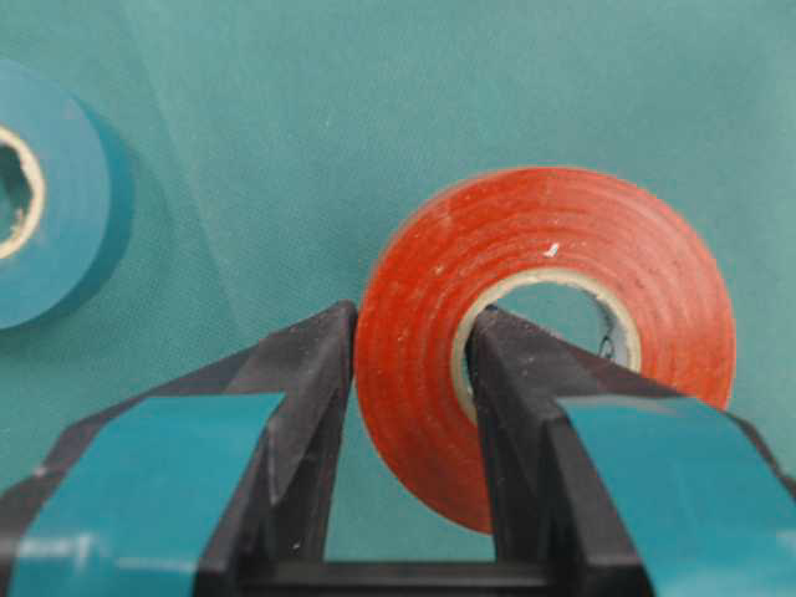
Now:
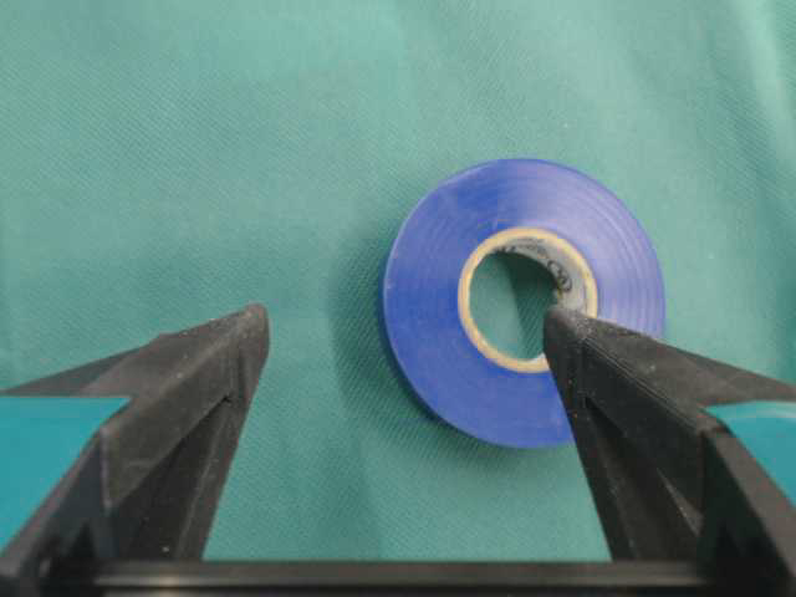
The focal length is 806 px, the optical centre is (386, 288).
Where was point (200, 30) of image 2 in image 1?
out of view
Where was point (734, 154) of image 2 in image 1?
out of view
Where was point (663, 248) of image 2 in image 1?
out of view
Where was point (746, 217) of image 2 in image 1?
out of view
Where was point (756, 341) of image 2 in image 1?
out of view
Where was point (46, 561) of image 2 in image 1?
on the gripper
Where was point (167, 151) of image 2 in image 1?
out of view
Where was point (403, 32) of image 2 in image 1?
out of view
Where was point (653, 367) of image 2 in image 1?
on the gripper
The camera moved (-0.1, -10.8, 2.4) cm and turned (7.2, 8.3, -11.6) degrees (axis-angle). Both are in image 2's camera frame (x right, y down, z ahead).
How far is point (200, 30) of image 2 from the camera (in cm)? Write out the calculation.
In image 1: out of view, so can't triangulate
Depth ≈ 22.3 cm
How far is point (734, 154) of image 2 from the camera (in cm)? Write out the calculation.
In image 1: out of view, so can't triangulate
Depth ≈ 24.3 cm
